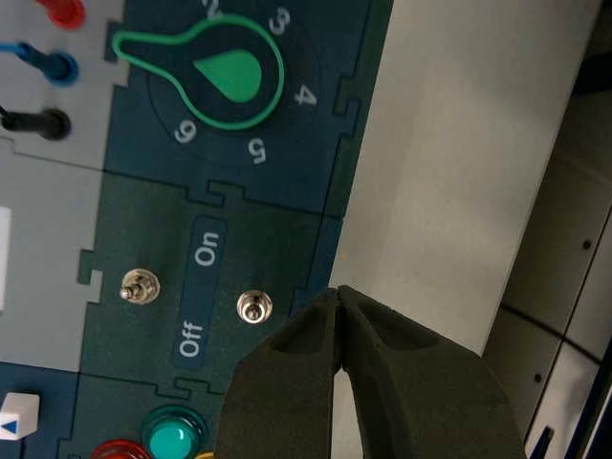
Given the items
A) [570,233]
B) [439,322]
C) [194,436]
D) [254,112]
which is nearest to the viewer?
[254,112]

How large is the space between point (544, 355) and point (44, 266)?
16.85 inches

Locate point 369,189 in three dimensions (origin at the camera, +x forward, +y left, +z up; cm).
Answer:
(28.1, -4.3, 2.7)

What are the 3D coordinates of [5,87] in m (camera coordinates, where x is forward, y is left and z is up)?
(0.174, 0.126, 0.060)

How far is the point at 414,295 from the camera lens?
0.299 meters

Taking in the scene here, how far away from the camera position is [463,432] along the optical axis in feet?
0.225

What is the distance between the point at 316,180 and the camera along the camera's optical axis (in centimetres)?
19.1

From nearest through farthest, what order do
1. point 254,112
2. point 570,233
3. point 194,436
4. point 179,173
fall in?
point 254,112 → point 179,173 → point 194,436 → point 570,233

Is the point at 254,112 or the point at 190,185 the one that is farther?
the point at 190,185

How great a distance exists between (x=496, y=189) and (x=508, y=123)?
45 millimetres

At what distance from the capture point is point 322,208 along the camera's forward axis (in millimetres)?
194

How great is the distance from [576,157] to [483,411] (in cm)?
43.9

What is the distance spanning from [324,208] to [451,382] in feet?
0.416

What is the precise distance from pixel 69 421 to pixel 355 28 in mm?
232

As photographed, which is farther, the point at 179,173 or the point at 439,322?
the point at 439,322

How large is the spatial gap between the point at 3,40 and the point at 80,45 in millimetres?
30

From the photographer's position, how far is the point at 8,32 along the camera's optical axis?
0.170 metres

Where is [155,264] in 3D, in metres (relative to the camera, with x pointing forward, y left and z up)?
(0.194, 0.070, -0.016)

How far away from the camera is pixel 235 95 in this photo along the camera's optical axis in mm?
162

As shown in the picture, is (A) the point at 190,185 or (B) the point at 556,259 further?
(B) the point at 556,259

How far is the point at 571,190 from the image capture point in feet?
1.356

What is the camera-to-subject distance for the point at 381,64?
0.871ft

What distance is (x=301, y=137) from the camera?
187 millimetres
